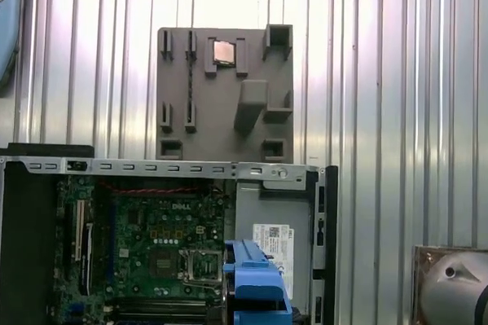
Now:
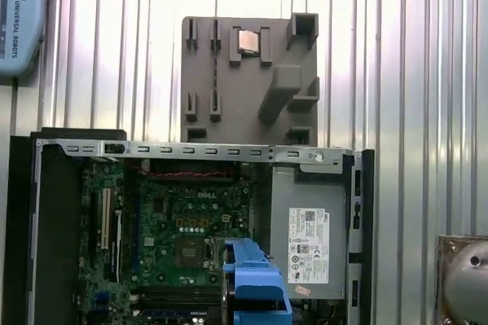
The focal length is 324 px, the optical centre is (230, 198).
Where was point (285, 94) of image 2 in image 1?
[254, 109]
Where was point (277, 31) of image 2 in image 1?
[253, 42]
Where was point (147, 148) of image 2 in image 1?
[110, 165]
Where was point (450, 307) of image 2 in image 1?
[426, 318]
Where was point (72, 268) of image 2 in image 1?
[46, 279]
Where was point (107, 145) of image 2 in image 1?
[69, 162]
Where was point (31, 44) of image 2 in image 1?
[4, 56]
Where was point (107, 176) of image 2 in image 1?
[82, 187]
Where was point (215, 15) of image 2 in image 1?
[191, 24]
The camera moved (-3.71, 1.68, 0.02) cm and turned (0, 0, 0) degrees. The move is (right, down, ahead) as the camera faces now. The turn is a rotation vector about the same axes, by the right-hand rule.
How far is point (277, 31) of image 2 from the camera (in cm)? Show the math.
In image 1: (253, 42)
Lens distortion: small
Without the rotation = (253, 42) rotated by (0, 0, 0) degrees = (253, 42)
Disparity in x = 253 - 277 = -24 px
Pixels from centre = 253 - 230 = 23 px
Depth = (focal length * move right - pixels from centre * move ahead) / disparity = (324 * (-3.71) - 23 * 0.02) / (-24) = (-1202.04 - 0.46) / (-24) = -1202.5 / (-24) = 50.1 cm
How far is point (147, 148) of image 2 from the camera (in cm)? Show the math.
In image 1: (110, 165)
Lens distortion: small
Without the rotation = (110, 165) rotated by (0, 0, 0) degrees = (110, 165)
Disparity in x = 110 - 147 = -37 px
Pixels from centre = 110 - 230 = -120 px
Depth = (focal length * move right - pixels from centre * move ahead) / disparity = (324 * (-3.71) - (-120) * 0.02) / (-37) = (-1202.04 - (-2.4)) / (-37) = -1199.64 / (-37) = 32.4 cm
